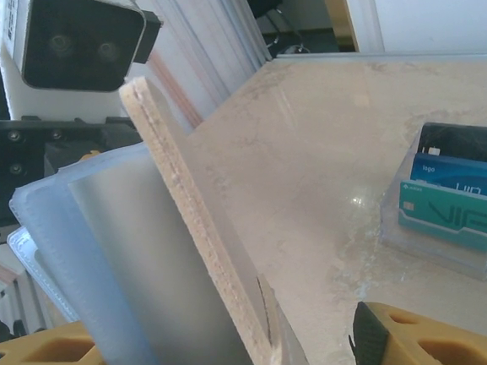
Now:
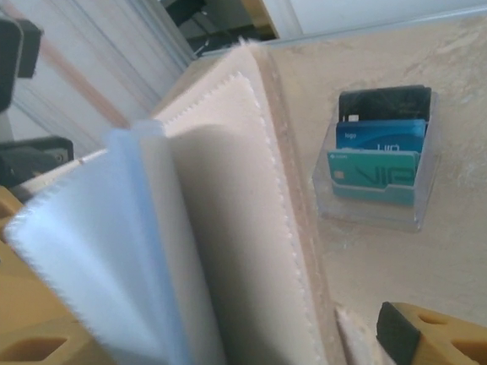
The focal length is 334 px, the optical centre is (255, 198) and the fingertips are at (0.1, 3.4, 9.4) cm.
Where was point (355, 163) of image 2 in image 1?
[429, 198]
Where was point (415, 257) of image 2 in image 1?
[479, 307]
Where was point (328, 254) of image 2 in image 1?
[384, 283]
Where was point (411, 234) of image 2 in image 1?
[478, 282]
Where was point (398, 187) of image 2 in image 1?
[475, 233]
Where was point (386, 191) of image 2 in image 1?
[460, 233]
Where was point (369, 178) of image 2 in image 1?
[441, 216]
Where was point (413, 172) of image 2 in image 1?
out of view
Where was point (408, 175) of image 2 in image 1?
out of view
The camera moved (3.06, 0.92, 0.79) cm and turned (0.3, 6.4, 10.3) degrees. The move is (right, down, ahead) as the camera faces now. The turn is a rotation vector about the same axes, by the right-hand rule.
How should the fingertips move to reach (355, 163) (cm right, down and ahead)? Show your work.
In image 1: (429, 198)
Lens distortion: small
With the camera's turn undone = (429, 198) rotated by (-0.3, -6.4, -10.3) degrees = (382, 173)
Disparity in x = 382 - 355 = 27 px
Pixels from centre = 382 - 255 = 127 px
Depth = (focal length * move right - pixels from centre * move ahead) / disparity = (334 * 3.06 - 127 * 0.79) / 27 = (1022.04 - 100.33) / 27 = 921.71 / 27 = 34.1 cm
Right of the camera = (x - centre x) * depth / focal length = (355 - 255) * 34.1 / 334 = 10.2 cm
Down from the camera = (y - centre y) * depth / focal length = (163 - 198) * 34.1 / 334 = -3.6 cm
From the fingertips = (right, down, depth) - fingertips = (10.2, -3.6, 34.1) - (0.1, 3.4, 9.4) = (10.1, -7.0, 24.7) cm
Is that point where the fingertips would close? no
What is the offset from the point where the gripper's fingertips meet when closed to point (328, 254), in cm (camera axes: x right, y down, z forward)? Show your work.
In image 1: (384, 283)
Lens distortion: small
With the camera's turn undone = (384, 283) rotated by (-0.3, -6.4, -10.3) degrees = (356, 261)
Disparity in x = 356 - 328 = 28 px
Pixels from centre = 356 - 255 = 101 px
Depth = (focal length * move right - pixels from centre * move ahead) / disparity = (334 * 3.06 - 101 * 0.79) / 28 = (1022.04 - 79.79) / 28 = 942.25 / 28 = 33.7 cm
Right of the camera = (x - centre x) * depth / focal length = (328 - 255) * 33.7 / 334 = 7.4 cm
Down from the camera = (y - centre y) * depth / focal length = (254 - 198) * 33.7 / 334 = 5.7 cm
From the fingertips = (right, down, depth) - fingertips = (7.4, 5.7, 33.7) - (0.1, 3.4, 9.4) = (7.3, 2.3, 24.3) cm
Is that point where the fingertips would close? no
